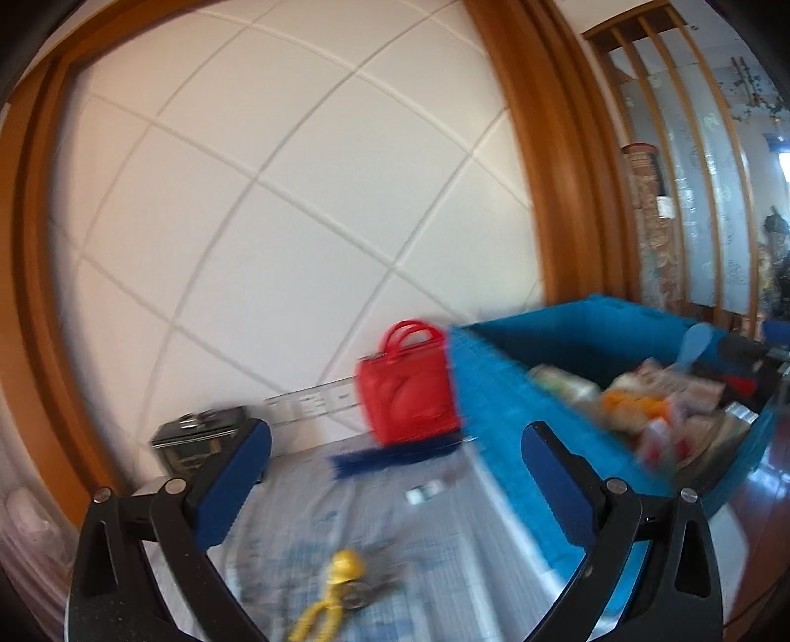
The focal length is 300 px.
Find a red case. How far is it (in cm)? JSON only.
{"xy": [404, 388], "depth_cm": 64.5}
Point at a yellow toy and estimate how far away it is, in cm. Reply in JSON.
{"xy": [346, 567], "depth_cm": 36.6}
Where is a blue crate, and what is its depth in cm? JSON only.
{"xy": [596, 337], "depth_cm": 61.2}
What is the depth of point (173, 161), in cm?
52.0
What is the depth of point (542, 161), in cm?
67.4
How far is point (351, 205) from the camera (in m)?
0.679
